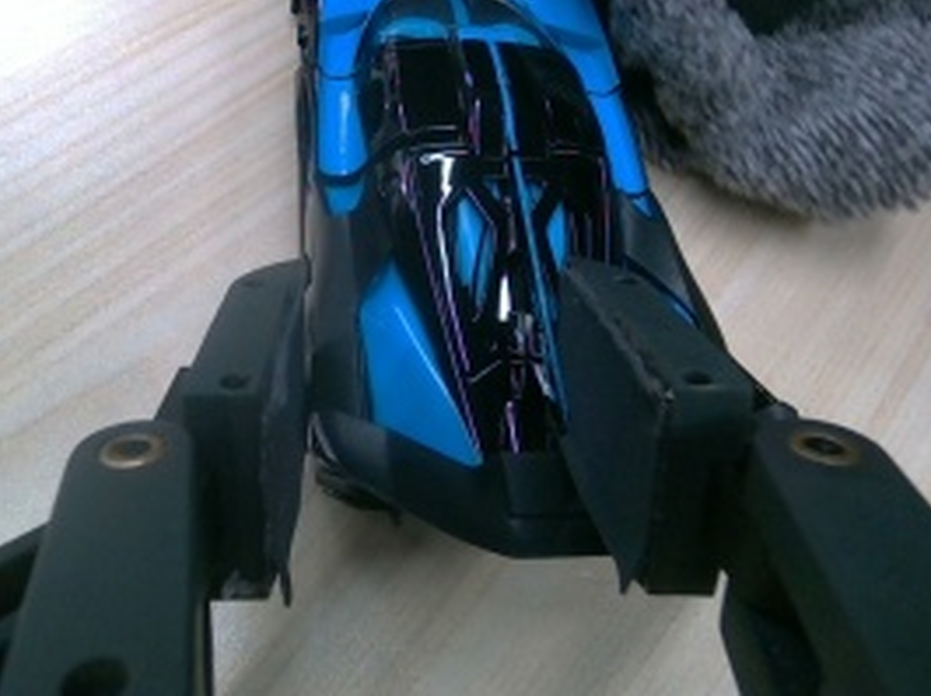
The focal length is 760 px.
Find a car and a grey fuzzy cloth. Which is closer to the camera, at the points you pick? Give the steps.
Car: pixel (470, 166), depth ≈ 10.7 cm
Grey fuzzy cloth: pixel (810, 113), depth ≈ 15.5 cm
Comparison: 10.7 < 15.5
Closer to the camera: car
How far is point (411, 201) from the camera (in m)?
0.104
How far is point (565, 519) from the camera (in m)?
0.088
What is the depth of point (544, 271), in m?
0.101
